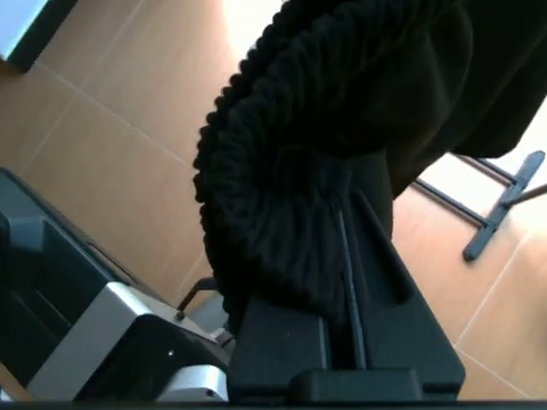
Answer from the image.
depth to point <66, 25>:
1.591 metres.
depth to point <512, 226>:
1.090 metres.
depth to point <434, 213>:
1.147 metres.
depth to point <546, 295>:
1.044 metres.
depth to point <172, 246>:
1.336 metres.
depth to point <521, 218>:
1.087 metres.
